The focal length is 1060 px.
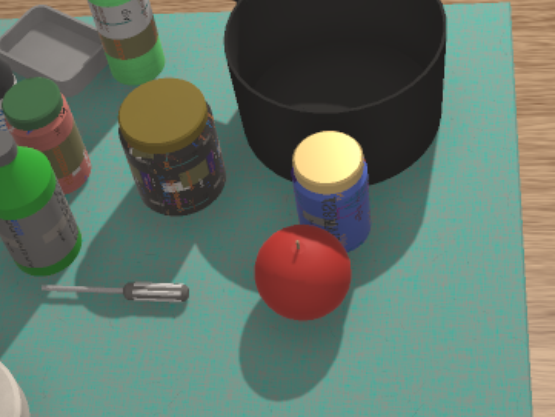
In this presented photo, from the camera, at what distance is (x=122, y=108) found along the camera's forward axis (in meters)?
0.953

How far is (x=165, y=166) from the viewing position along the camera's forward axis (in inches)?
37.16

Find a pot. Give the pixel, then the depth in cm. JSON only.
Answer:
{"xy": [326, 53], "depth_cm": 111.0}

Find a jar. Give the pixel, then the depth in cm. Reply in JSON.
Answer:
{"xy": [171, 146], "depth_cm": 92.9}

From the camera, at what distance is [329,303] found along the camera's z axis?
0.894 m

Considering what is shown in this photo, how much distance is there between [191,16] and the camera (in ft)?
3.840

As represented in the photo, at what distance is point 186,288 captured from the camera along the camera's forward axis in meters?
0.950

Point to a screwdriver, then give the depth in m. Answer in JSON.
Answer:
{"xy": [136, 291], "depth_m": 0.950}

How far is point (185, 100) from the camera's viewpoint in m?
0.950

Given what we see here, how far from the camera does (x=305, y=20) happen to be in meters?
1.090

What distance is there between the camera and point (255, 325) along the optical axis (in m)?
0.937
